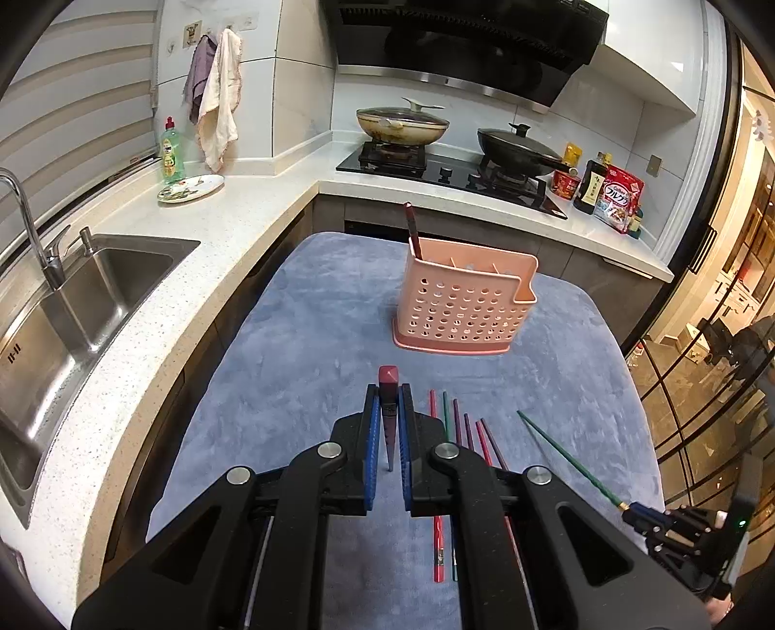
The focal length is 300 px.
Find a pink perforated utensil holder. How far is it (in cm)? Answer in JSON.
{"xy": [462, 302], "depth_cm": 36.5}
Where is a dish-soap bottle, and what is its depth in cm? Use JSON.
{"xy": [171, 153], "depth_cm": 63.7}
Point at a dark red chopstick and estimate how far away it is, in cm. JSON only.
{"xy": [389, 412], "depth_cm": 12.2}
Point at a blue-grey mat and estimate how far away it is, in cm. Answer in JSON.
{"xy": [300, 329], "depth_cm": 42.1}
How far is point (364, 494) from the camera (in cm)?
6.4
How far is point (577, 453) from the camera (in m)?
0.321
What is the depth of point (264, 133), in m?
0.663
